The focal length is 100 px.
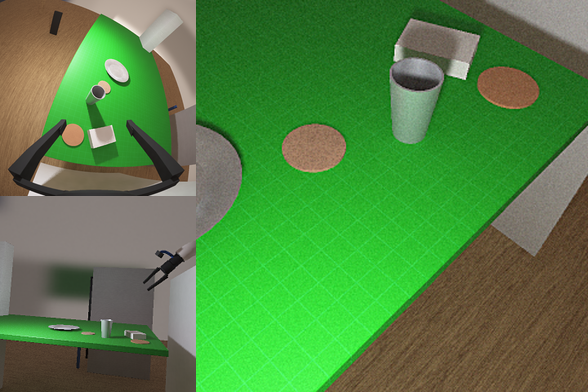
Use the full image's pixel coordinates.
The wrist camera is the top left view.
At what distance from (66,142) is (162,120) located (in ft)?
2.628

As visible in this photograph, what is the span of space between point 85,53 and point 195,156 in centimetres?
170.8

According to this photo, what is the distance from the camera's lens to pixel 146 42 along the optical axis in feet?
4.005

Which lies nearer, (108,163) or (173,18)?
(108,163)

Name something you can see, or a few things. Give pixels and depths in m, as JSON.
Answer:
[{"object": "box", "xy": [101, 136], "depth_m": 0.431}, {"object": "coaster", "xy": [73, 134], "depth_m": 0.406}, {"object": "cup", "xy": [97, 93], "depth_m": 0.494}, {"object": "plate", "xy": [116, 70], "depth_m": 0.717}]

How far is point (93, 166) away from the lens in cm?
104.9

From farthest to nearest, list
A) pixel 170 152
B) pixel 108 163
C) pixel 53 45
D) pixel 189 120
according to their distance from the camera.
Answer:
pixel 53 45 → pixel 189 120 → pixel 170 152 → pixel 108 163

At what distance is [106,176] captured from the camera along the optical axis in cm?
87.2

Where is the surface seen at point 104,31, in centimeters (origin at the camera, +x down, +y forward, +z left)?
(-74.4, 96.0, -7.6)

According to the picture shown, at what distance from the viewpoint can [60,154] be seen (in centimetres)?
35.0

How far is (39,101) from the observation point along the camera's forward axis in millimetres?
1095

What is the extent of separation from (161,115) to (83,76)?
734 mm

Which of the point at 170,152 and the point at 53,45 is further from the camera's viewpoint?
the point at 53,45

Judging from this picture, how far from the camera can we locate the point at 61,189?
1.209 ft

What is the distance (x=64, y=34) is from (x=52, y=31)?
0.865 feet

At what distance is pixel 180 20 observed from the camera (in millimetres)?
727

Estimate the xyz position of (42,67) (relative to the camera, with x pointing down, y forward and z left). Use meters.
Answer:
(-0.439, 1.283, 0.805)

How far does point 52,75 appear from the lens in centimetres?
131.3
